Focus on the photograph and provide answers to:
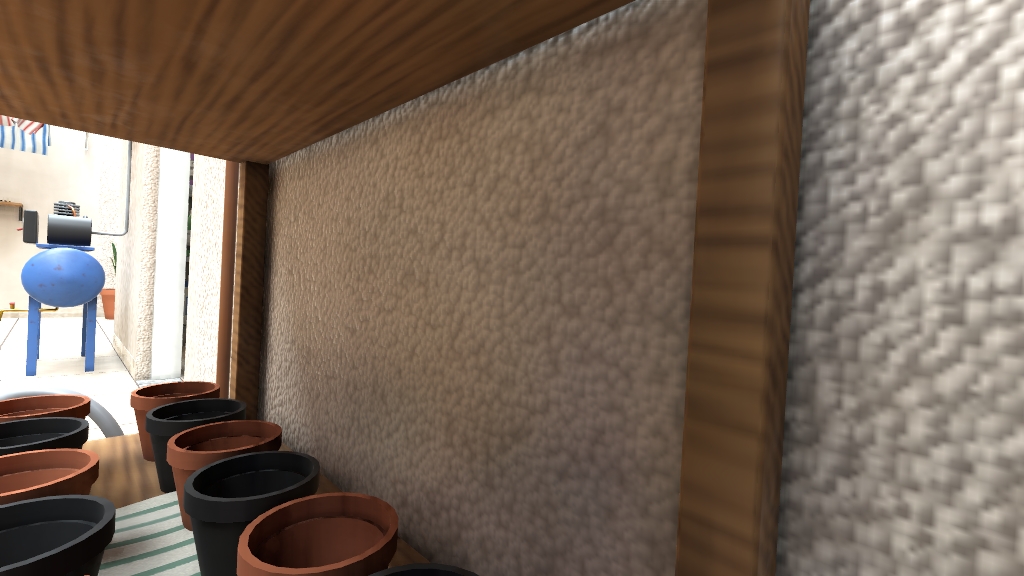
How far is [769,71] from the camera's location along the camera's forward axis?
0.621 feet

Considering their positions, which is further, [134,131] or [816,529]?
[134,131]

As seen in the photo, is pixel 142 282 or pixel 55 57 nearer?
pixel 55 57

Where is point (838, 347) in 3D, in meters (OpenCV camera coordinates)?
(0.148, 0.027, 0.202)

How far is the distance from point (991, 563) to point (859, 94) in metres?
0.194

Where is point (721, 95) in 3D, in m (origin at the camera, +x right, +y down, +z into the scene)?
(0.095, -0.087, 0.203)

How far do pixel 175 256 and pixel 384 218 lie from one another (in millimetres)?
1988

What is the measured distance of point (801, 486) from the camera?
0.211 m

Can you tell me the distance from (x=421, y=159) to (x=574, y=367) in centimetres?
26.2

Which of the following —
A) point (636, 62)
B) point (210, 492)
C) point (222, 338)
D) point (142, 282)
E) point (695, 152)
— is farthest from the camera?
point (142, 282)

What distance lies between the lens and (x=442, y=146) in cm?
41.7

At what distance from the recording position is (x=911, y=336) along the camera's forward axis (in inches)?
7.30

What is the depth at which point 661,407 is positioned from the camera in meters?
0.260

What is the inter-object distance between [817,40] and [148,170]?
2.418 metres

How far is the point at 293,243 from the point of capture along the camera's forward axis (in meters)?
0.673

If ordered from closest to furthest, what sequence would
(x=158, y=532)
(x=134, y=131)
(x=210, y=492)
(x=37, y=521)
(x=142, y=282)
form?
(x=37, y=521) → (x=210, y=492) → (x=158, y=532) → (x=134, y=131) → (x=142, y=282)

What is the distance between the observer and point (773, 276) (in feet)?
0.614

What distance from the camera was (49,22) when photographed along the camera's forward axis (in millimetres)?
330

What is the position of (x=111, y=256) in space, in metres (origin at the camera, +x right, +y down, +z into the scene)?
(-3.604, -0.283, 4.031)

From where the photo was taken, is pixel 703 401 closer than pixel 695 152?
Yes

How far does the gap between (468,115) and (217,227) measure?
0.864 metres

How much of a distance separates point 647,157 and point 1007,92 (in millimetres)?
146

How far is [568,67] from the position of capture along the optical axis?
12.42 inches
